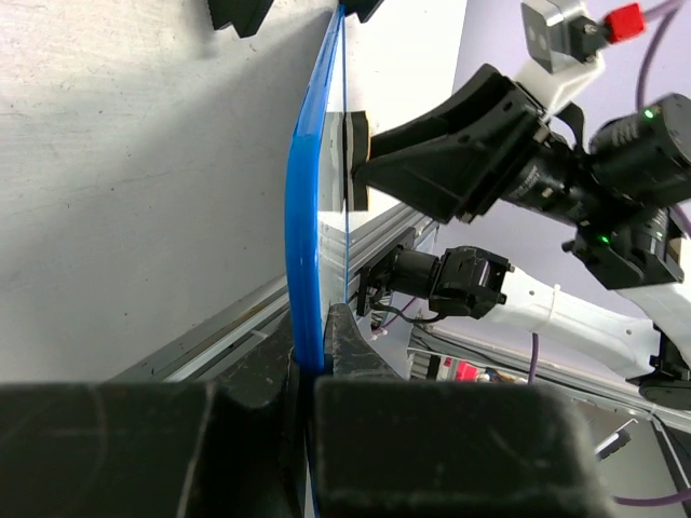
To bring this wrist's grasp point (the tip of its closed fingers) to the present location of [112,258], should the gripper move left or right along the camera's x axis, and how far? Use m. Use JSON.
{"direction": "left", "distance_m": 0.094}

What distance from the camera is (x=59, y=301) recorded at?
6.64 inches

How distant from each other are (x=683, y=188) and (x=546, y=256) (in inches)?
20.62

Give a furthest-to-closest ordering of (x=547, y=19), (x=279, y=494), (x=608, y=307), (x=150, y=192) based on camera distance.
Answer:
(x=608, y=307) > (x=547, y=19) > (x=150, y=192) > (x=279, y=494)

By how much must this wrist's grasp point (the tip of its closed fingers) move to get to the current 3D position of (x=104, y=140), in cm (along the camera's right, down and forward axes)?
(-8.8, -6.6, 1.9)

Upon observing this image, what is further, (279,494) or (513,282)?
(513,282)

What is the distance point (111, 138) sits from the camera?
17.1 centimetres

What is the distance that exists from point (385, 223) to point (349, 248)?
0.358ft

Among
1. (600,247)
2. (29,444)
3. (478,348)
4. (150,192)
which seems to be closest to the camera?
(29,444)

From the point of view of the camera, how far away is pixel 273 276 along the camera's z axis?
1.051 feet

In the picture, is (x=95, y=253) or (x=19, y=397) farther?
(x=95, y=253)

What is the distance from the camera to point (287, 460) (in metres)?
0.075

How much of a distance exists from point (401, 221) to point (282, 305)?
30.5cm

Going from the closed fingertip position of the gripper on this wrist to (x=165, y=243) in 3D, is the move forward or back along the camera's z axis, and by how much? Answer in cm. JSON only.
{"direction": "forward", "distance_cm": 6.4}

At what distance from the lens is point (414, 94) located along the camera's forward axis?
0.519 m

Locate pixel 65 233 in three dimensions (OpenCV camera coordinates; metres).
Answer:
(-0.106, -0.011, 0.163)

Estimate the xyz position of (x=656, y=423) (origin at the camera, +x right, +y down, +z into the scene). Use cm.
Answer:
(57.3, 28.8, 75.2)

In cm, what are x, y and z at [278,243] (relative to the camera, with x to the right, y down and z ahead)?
(-4.4, -1.4, 31.3)

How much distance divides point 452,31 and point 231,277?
54.3cm

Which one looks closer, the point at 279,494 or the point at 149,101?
the point at 279,494

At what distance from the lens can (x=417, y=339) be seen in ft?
2.997

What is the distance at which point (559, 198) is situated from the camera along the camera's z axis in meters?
0.326

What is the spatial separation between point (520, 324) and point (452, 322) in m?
0.376

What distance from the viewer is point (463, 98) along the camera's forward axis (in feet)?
1.026

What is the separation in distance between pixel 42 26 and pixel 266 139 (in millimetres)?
139

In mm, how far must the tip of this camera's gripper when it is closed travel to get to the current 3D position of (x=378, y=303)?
437

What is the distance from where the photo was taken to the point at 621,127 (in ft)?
0.965
